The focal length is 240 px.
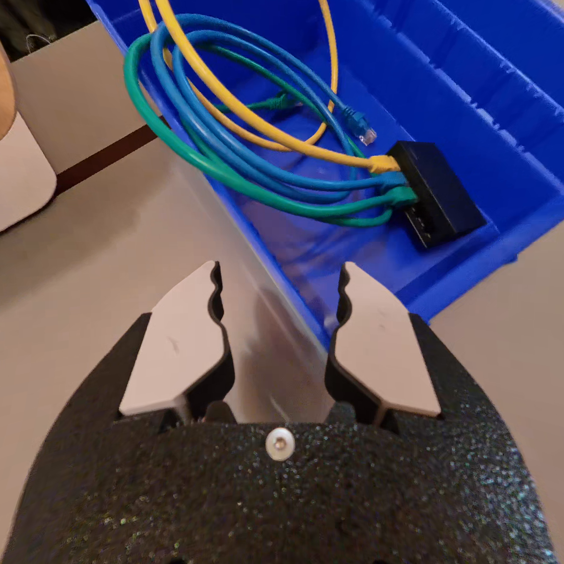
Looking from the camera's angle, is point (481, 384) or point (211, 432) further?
point (481, 384)

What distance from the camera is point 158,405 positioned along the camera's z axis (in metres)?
0.060

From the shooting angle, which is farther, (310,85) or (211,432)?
(310,85)

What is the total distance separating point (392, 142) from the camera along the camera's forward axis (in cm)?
23.1

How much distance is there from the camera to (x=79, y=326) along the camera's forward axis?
19.7 cm

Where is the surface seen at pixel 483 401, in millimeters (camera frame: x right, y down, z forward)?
(52, 31, 61)

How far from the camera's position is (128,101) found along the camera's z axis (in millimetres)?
246

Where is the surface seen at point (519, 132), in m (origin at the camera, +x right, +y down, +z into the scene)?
(0.166, -0.104, 0.165)

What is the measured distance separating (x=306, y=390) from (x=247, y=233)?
0.133 metres

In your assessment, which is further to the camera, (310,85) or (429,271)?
(310,85)

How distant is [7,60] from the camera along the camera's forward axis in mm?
126

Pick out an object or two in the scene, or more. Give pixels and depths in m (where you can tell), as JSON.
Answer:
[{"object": "blue bin", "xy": [503, 128], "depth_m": 0.171}, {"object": "yellow cord", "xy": [232, 100]}]

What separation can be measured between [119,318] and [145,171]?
141 mm

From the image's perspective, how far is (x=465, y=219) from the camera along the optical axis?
0.568ft

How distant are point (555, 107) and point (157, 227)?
0.297 m

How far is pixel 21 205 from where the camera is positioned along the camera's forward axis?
217 mm

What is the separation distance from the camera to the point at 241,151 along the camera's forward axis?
0.120 meters

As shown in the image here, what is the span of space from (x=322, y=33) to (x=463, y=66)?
157 millimetres
